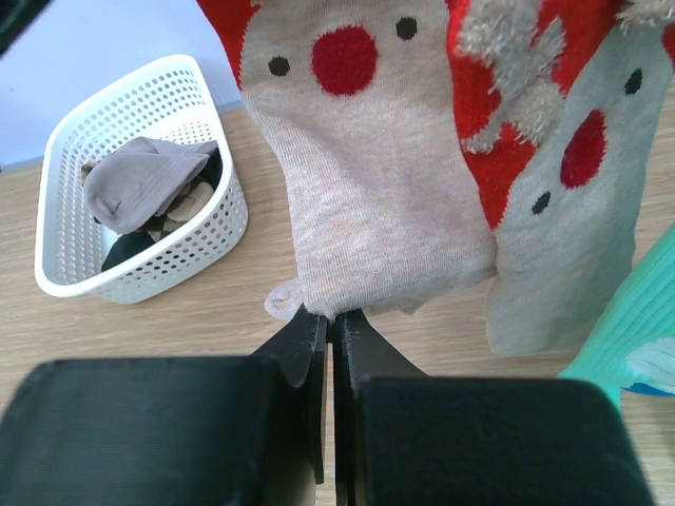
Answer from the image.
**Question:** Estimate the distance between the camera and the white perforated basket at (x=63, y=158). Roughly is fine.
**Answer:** 56 cm

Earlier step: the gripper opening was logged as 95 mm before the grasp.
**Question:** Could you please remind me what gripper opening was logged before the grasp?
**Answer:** The gripper opening was logged as 95 mm.

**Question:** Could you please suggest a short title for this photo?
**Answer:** Gripper holding a festive sock

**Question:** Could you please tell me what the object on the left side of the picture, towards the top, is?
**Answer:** It is a white perforated basket with some clothing items inside.

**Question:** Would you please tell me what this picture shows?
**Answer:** A black gripper is pinching a light-coloured sock with red details and black dots, with more fabric items nearby and a white basket of clothing on a wood-look surface.

